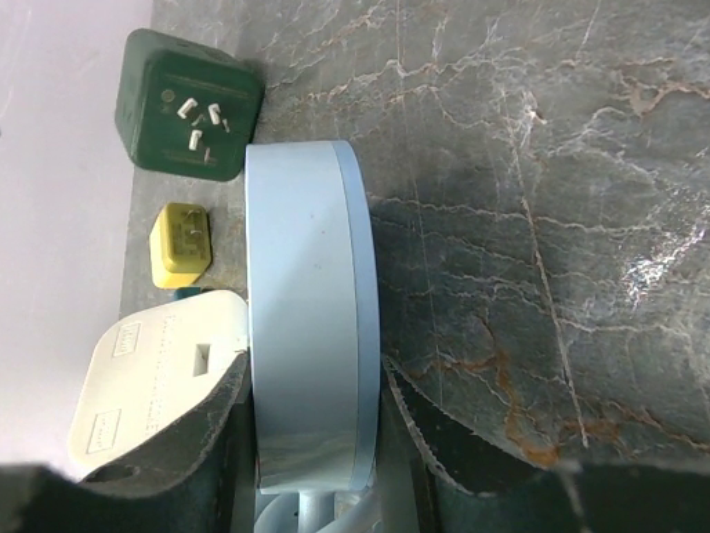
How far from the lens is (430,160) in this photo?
6.59 inches

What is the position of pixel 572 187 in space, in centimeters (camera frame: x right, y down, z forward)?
(5.0, -1.8, 12.8)

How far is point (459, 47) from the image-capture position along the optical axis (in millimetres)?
160

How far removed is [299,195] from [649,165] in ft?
0.239

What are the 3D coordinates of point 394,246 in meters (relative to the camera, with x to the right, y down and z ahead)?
(0.013, -0.006, 0.180)

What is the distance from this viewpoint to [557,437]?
0.127 metres

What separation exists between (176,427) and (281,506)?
6.1 cm

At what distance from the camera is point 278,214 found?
117mm

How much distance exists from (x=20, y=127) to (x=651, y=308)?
0.568 m

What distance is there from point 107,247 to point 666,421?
59.3 cm

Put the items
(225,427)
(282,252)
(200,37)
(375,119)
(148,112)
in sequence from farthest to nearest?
(200,37), (148,112), (375,119), (282,252), (225,427)

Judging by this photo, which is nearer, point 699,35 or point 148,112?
point 699,35

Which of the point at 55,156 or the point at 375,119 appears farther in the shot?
the point at 55,156

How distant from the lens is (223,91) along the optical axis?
0.265 meters

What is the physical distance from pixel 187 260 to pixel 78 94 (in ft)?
1.049

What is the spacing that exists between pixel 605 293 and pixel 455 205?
52mm

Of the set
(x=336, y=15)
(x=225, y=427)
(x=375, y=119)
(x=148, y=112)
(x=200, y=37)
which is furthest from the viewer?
(x=200, y=37)

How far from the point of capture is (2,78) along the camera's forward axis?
48.5 cm

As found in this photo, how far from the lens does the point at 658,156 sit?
0.368 feet

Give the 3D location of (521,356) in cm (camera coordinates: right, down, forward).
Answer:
(4.2, 2.3, 13.6)

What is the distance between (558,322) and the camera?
0.129 m

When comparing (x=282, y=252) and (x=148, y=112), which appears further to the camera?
(x=148, y=112)

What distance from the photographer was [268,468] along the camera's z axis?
0.118m
